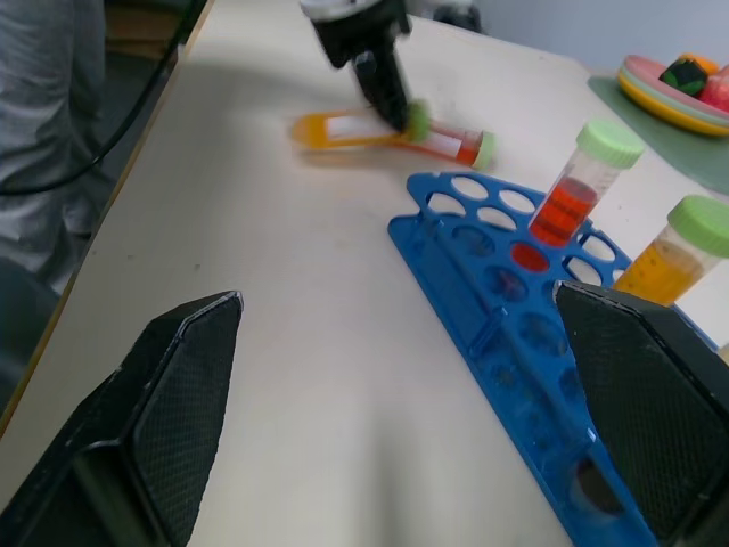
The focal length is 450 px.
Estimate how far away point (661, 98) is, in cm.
63.3
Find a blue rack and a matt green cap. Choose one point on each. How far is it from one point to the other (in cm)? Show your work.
Blue rack: pixel (494, 307), depth ~ 23.5 cm
Matt green cap: pixel (699, 217), depth ~ 21.0 cm
Gap in the image plane ~ 10.0 cm
Depth gap = 23.5 - 21.0 = 2.5 cm
Total distance = sqrt(gap in the image plane**2 + depth gap**2) = sqrt(10.0**2 + 2.5**2) = 10.3 cm
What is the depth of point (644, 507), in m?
0.07
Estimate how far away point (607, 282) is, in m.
0.28
